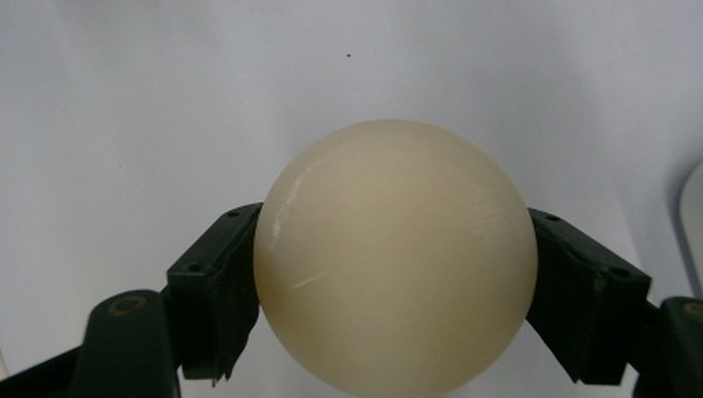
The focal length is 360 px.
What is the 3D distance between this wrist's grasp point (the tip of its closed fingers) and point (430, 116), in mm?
55

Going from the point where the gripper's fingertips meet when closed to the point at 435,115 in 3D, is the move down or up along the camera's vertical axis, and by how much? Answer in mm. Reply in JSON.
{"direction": "up", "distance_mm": 40}

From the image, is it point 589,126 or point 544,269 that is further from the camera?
point 589,126

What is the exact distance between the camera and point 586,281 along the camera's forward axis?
66 millimetres

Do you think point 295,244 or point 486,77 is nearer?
point 295,244

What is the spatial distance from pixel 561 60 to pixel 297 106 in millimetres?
106

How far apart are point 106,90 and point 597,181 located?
20.1 cm

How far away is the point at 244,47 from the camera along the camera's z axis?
14.6 centimetres

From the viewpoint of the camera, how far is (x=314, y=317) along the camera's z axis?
0.236 feet

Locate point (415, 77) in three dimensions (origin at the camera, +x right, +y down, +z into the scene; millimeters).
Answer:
(26, -48, 143)

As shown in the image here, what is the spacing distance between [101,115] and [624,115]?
0.210 metres

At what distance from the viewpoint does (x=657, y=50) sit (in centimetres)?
14.0

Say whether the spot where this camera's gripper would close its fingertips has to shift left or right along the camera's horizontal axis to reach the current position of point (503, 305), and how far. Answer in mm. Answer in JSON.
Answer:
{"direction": "right", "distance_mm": 22}

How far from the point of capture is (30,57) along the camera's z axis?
14.9 centimetres

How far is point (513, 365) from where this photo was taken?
14.1 centimetres

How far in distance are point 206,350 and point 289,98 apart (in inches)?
4.17

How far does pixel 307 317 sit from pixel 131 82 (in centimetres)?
13.2

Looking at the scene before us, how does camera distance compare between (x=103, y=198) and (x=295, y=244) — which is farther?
(x=103, y=198)

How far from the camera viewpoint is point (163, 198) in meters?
0.146

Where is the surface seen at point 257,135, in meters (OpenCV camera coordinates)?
(-0.038, -0.026, 0.145)

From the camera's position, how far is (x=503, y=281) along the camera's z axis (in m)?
0.073

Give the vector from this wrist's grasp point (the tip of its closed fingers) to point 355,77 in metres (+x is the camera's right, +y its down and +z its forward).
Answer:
(-0.007, -0.055, 0.032)

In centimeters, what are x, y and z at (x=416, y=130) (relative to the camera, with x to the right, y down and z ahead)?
(1.4, -1.5, 7.7)

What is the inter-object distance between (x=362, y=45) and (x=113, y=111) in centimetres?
10.6

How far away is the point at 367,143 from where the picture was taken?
7.4cm
